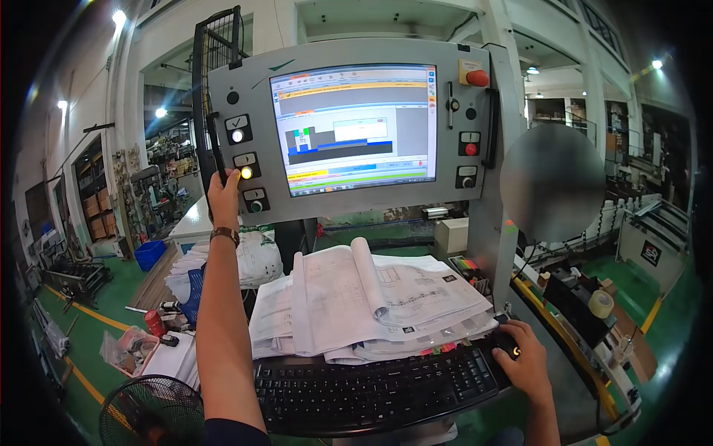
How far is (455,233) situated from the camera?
148.5cm

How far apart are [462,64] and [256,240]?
790 mm

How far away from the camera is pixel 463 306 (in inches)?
17.85

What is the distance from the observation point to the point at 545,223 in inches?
76.76

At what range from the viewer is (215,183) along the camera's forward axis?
0.391 meters

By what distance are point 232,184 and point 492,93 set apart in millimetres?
601

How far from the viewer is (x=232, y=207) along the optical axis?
0.377 meters

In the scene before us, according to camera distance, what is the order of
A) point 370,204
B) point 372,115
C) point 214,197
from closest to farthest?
point 214,197, point 372,115, point 370,204

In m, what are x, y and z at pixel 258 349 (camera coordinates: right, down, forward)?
(-0.218, 0.261, 0.395)

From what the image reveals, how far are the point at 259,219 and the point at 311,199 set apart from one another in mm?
138

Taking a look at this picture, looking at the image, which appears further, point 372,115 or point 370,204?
point 370,204

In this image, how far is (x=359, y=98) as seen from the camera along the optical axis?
41.2 cm

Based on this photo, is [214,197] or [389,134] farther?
[389,134]

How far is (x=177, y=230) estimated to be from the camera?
1571 millimetres

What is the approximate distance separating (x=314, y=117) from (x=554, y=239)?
108.02 inches

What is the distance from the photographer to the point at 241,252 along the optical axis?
0.684 m

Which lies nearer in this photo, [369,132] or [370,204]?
[369,132]

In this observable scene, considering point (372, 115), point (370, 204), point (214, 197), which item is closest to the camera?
point (214, 197)

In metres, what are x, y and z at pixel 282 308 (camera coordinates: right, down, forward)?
(-0.191, 0.200, 0.497)

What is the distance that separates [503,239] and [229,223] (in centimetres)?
59.9

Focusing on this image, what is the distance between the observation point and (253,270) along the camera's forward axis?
700 mm

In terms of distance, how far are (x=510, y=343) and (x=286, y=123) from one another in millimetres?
630

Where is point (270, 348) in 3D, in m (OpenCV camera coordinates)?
(-0.184, 0.248, 0.384)
